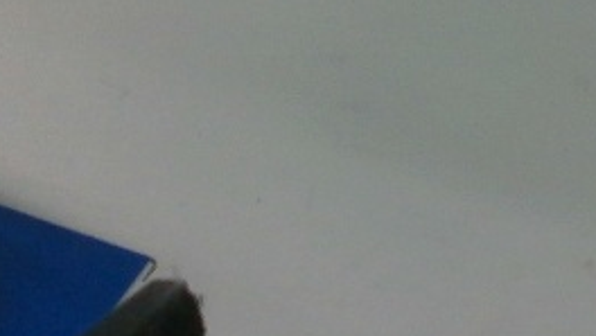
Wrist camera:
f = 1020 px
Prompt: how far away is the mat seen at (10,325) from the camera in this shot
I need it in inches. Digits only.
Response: 15.8

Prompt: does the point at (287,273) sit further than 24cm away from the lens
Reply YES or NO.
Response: YES.

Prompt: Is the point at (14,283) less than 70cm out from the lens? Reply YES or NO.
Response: YES.

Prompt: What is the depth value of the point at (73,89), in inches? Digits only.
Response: 19.8

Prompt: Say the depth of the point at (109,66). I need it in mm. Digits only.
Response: 516

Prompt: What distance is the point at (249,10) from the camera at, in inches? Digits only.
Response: 22.0

